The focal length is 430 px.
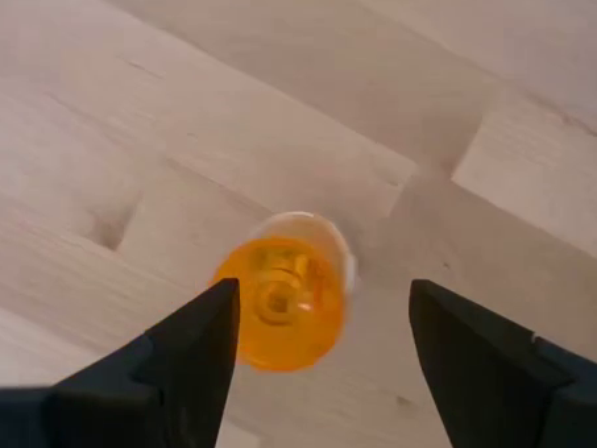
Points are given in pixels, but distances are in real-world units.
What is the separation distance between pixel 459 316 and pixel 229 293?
48 millimetres

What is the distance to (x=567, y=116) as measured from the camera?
0.596ft

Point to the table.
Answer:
(28, 142)

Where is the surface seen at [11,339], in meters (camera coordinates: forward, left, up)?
(0.193, 0.133, -0.053)

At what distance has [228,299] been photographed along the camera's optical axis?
9.1cm

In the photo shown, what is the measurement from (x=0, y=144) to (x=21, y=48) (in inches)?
1.67

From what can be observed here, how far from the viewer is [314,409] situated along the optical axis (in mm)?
196

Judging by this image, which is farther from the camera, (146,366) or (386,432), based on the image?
(386,432)

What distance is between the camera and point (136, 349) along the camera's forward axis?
0.220 feet

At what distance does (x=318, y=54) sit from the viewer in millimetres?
180

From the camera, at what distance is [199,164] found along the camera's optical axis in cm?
18.5

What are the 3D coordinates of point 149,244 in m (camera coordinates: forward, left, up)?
(0.188, 0.066, -0.009)

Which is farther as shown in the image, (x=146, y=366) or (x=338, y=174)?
(x=338, y=174)

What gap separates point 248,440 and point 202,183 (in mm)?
121

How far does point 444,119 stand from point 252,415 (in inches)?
6.22

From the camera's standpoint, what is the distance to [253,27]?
0.18 metres

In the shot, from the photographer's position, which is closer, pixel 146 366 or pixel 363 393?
pixel 146 366

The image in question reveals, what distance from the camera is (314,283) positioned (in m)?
0.12
